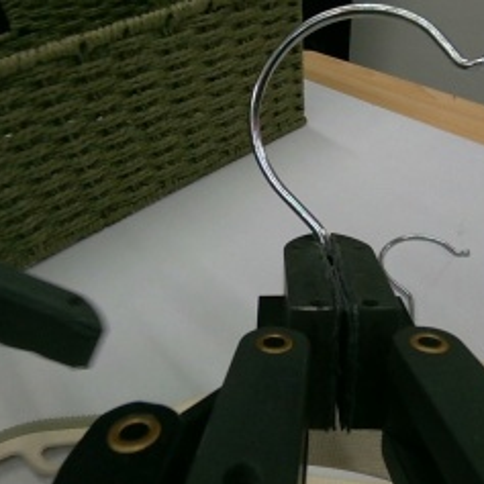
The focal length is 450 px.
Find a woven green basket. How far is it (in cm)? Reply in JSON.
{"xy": [82, 125], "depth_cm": 26.5}
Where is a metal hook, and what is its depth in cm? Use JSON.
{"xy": [413, 237], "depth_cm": 27.3}
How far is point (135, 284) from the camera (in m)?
0.266
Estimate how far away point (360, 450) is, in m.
0.174
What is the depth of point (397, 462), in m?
0.071
